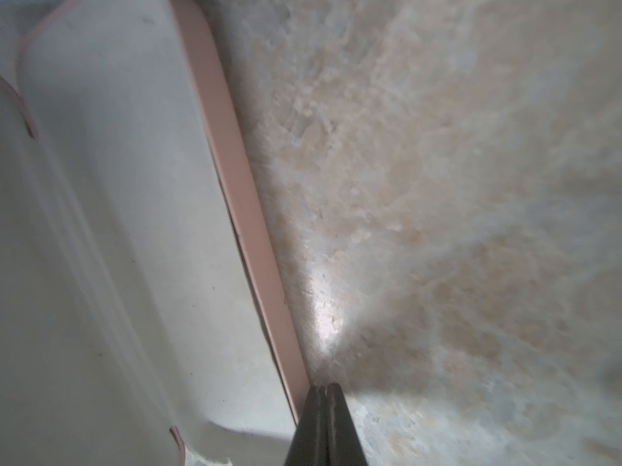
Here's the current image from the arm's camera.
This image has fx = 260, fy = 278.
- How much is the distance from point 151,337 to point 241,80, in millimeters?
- approximately 120 mm
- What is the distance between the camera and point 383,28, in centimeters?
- approximately 6.5 cm
